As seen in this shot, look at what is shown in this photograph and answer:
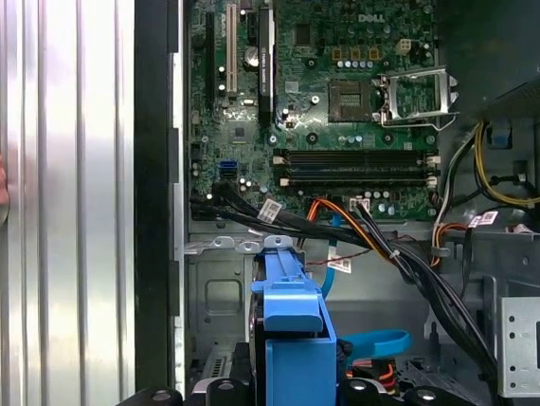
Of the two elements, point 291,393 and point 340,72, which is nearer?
point 291,393

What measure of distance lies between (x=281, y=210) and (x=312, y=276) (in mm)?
111

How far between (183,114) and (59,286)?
0.264 metres

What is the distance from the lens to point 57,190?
15.00 inches

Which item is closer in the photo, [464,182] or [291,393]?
[291,393]

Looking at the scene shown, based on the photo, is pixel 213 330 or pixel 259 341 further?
pixel 213 330

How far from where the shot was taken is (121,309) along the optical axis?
37.9 cm

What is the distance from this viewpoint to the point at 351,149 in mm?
375

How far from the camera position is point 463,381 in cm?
33.2

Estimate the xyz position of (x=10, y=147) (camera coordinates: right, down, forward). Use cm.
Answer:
(-26.7, -5.7, 37.9)

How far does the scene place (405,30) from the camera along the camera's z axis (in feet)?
1.262

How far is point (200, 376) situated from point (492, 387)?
230mm

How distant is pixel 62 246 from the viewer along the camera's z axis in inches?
14.90

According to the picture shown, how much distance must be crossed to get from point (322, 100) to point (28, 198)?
31.6 centimetres

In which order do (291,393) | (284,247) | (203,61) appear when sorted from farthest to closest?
(203,61)
(284,247)
(291,393)

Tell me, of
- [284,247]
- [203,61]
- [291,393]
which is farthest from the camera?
[203,61]

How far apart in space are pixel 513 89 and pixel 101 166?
1.217 feet

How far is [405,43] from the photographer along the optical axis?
37.2cm

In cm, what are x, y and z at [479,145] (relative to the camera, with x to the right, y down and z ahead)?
(19.8, -5.4, 36.0)

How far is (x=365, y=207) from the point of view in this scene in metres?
0.345

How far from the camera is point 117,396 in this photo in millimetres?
373

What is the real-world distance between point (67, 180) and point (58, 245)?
0.067m

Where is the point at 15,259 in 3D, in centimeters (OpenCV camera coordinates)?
(-26.2, 5.8, 37.5)
